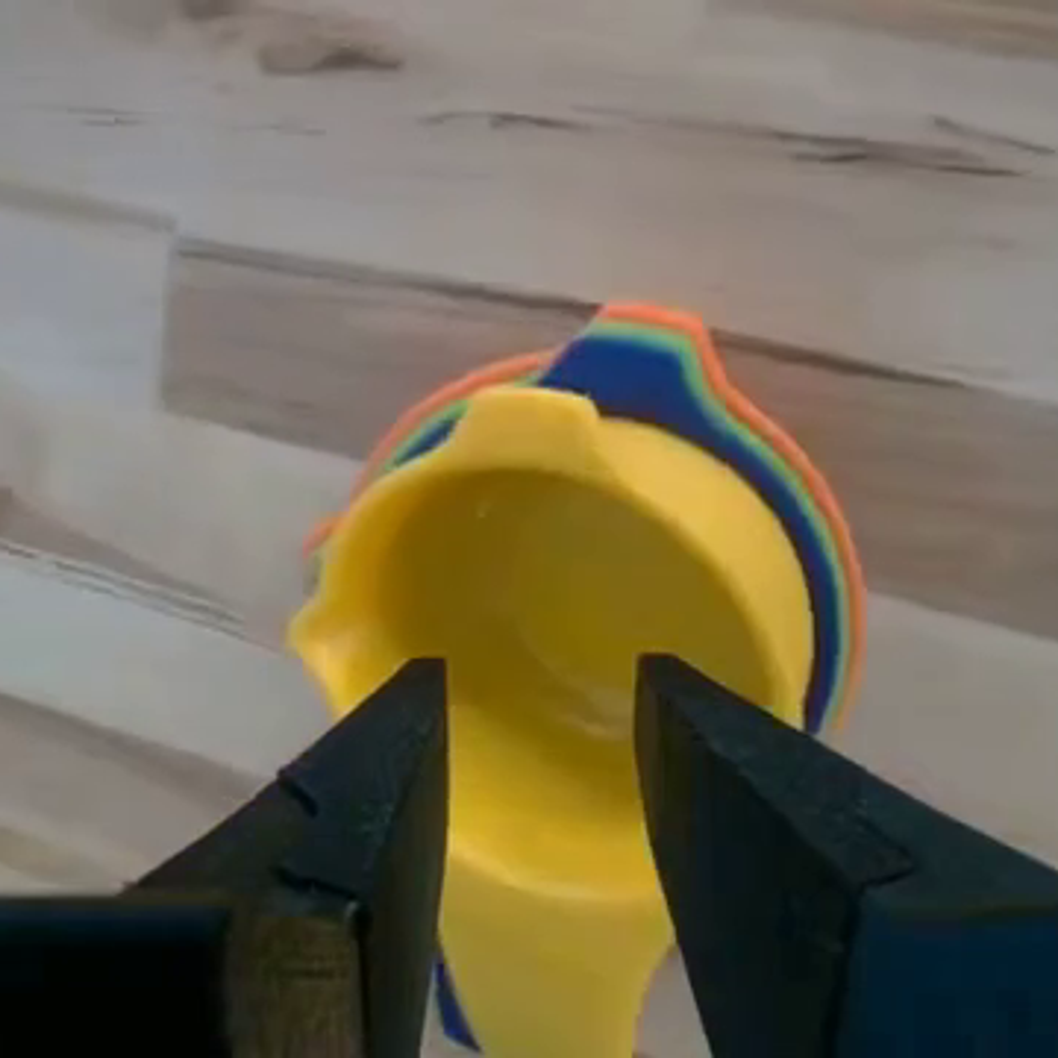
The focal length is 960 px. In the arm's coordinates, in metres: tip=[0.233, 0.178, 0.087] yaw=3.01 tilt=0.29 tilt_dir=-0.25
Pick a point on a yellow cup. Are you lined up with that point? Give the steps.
Yellow cup: pixel (565, 548)
Going straight down, the gripper lands at: (613, 556)
Gap right in the image: about -0.007 m
Gap up in the image: about 0.000 m
Image right, in the arm's axes = (cos(yaw), sin(yaw)) = (cos(3.01), sin(3.01)) = (-0.991, 0.131)
Image up, in the arm's axes = (-sin(yaw), cos(yaw)) = (-0.131, -0.991)
Move = gap right * image right + gap up * image up = -0.007 * (-0.991, 0.131) + 0.000 * (-0.131, -0.991) = (0.007, -0.001) m
Goal = tip + move = (0.233, 0.178) + (0.007, -0.001) = (0.240, 0.177) m
Length of the move = sqrt(0.007^2 + (-0.001)^2) = 0.007 m
Lined up (within 0.02 m)? 0.007 < 0.02, so yes
